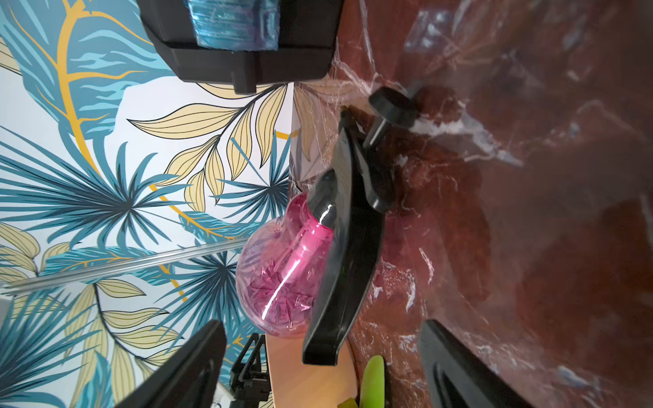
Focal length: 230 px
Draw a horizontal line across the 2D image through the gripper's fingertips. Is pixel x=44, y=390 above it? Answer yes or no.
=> No
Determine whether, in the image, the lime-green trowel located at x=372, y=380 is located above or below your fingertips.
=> Below
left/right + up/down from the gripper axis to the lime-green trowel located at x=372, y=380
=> 0.060 m right; 0.211 m down
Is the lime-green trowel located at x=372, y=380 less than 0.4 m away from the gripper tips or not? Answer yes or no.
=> Yes
